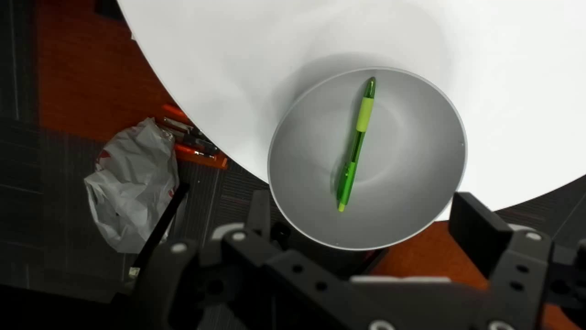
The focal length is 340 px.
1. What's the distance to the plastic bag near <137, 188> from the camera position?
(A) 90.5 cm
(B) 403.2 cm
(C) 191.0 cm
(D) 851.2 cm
(A) 90.5 cm
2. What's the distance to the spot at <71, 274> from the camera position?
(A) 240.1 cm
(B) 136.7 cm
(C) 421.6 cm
(B) 136.7 cm
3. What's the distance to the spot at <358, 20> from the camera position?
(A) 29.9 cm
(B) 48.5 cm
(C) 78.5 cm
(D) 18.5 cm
(A) 29.9 cm
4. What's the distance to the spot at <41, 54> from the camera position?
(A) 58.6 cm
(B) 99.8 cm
(B) 99.8 cm
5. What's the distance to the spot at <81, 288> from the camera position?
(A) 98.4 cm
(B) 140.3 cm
(B) 140.3 cm
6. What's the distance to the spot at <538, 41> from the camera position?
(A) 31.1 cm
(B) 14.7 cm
(A) 31.1 cm
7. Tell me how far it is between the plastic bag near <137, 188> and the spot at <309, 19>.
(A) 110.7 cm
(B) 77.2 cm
(B) 77.2 cm
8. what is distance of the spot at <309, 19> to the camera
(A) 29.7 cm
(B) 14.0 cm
(A) 29.7 cm
